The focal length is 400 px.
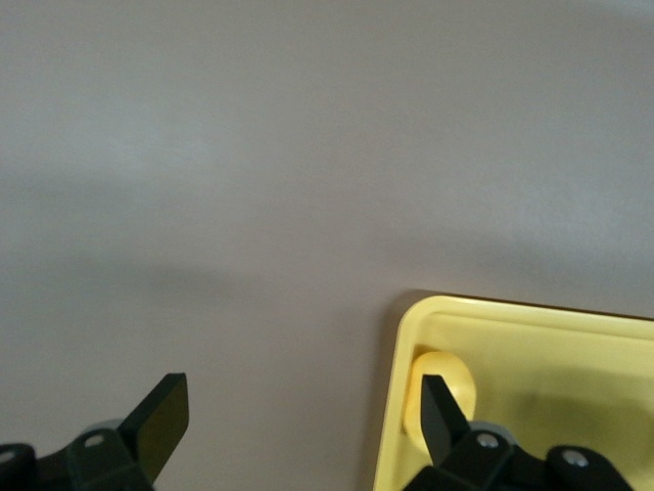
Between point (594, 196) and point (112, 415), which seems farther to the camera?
point (112, 415)

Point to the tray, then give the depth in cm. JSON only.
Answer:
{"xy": [531, 373], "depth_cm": 38.1}

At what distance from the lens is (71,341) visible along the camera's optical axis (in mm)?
405

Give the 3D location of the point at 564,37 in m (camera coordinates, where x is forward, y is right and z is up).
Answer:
(0.350, 0.209, 0.189)

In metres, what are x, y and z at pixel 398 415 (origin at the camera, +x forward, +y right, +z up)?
(0.385, 0.066, -0.162)

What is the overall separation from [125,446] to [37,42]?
1.410 ft

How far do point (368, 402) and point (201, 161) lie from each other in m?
0.29

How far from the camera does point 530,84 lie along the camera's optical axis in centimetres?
35.6

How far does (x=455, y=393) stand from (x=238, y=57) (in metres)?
0.37

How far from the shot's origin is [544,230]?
14.54 inches

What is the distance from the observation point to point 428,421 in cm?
13.8

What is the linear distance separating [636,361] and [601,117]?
9.14 inches

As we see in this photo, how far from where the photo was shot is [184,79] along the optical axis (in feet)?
1.22

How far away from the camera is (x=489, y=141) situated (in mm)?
363

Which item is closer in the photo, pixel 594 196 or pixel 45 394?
pixel 594 196

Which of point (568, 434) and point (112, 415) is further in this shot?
point (112, 415)

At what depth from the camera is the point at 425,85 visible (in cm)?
36.0

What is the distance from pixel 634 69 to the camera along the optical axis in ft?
1.15
